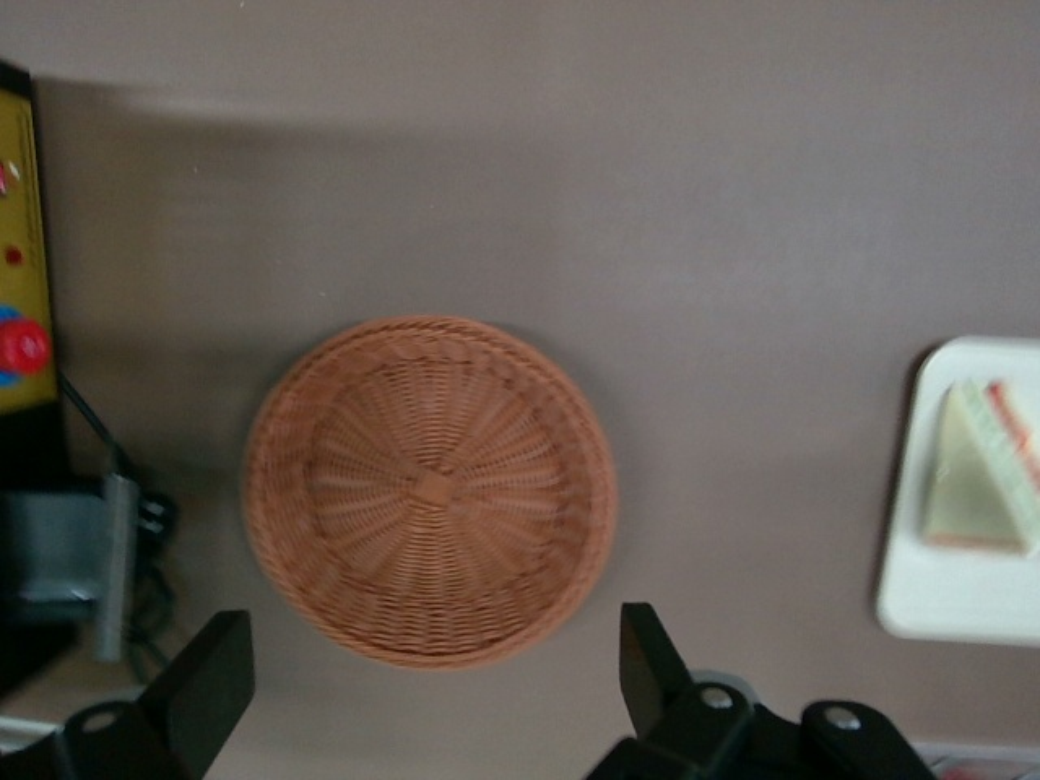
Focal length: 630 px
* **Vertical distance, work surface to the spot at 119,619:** 7.7 cm
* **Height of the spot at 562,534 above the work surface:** 2.6 cm
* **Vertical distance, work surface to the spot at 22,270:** 3.6 cm
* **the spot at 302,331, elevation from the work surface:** 0.0 cm
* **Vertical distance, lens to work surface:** 52.5 cm
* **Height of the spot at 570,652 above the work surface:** 0.0 cm
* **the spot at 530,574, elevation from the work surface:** 2.2 cm
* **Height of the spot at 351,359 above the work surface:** 3.9 cm
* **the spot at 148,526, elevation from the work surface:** 3.1 cm
